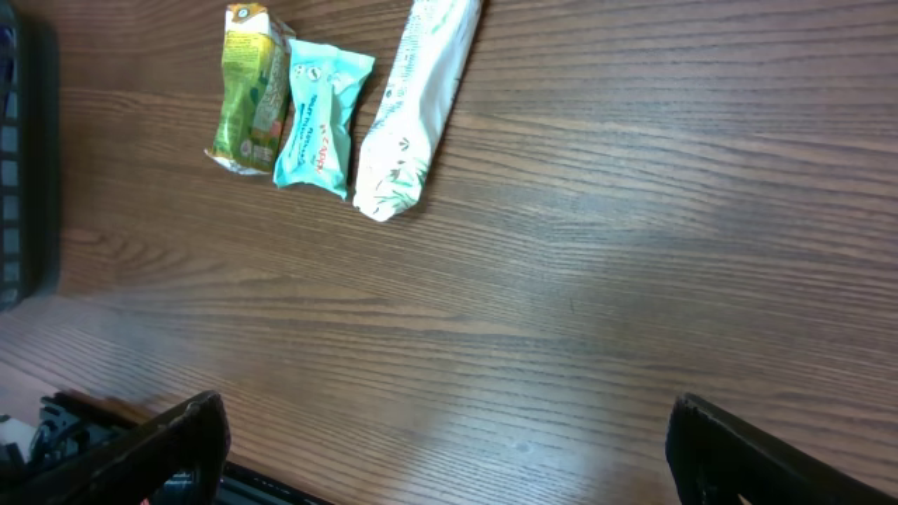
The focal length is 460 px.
Question: Suppose I flip the picture like a mirror. Where does the white squeeze tube land relative to the yellow-green packet at column 257, row 34: right or left?
Answer: Left.

Question: Starting a slow downward pan at the top of the picture, which would a viewer see before the other: the yellow-green packet at column 257, row 34 or the white squeeze tube?
Answer: The yellow-green packet.

Question: Moving leftward in the image from the white squeeze tube, is the gripper heading away from or toward the yellow-green packet at column 257, row 34?
Answer: Toward.

Question: Which of the yellow-green packet at column 257, row 34 or the white squeeze tube has the larger y coordinate if y increases upward in the image?
Answer: The yellow-green packet.

